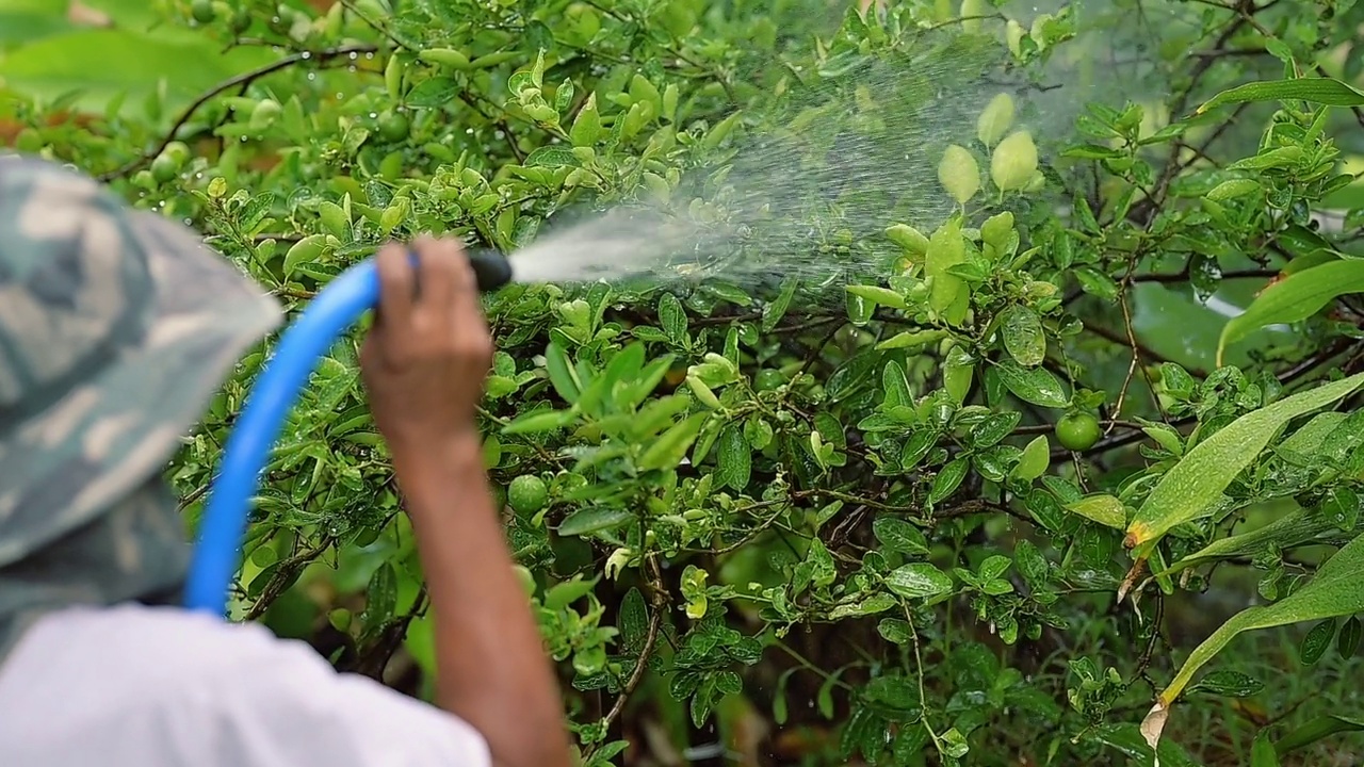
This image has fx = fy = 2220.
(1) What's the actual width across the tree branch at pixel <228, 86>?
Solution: 0.01 metres
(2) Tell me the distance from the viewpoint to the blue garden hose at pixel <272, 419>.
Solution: 1.37 metres
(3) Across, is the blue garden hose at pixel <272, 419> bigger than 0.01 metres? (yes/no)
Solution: Yes
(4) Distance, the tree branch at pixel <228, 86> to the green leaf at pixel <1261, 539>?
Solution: 1.22 metres
